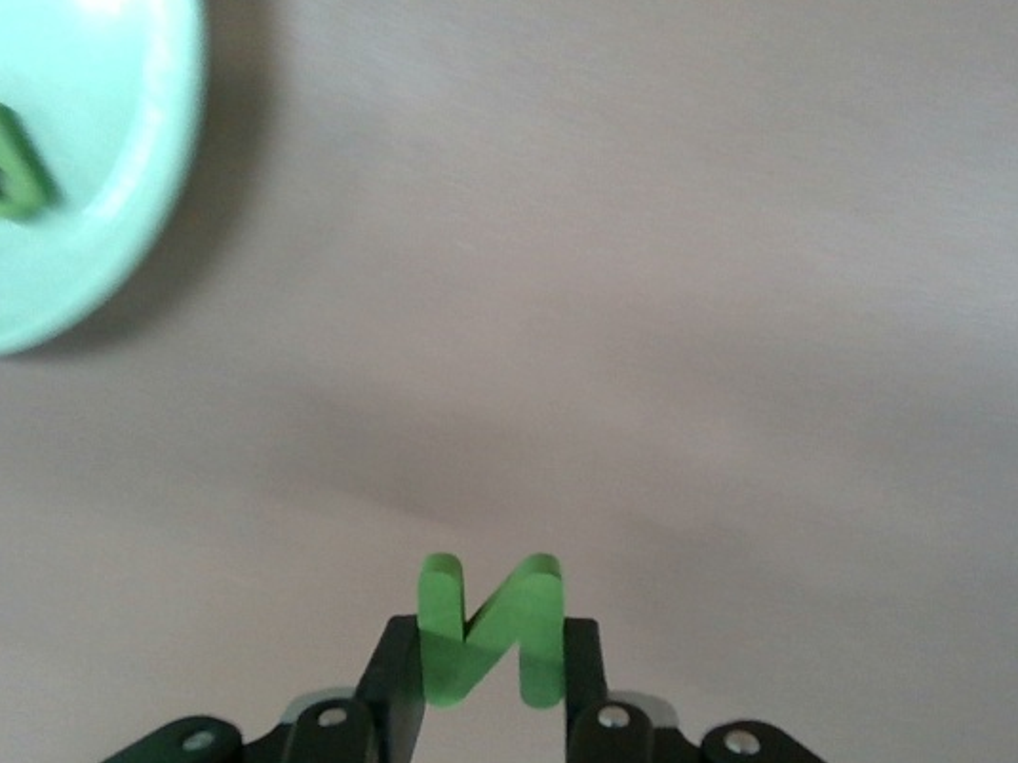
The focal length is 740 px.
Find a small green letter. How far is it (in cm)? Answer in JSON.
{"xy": [524, 613], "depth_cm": 14.9}
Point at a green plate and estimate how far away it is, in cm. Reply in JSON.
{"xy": [63, 48], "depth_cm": 21.5}
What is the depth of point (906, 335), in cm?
21.3
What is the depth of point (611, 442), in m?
0.233
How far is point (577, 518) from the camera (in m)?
0.241
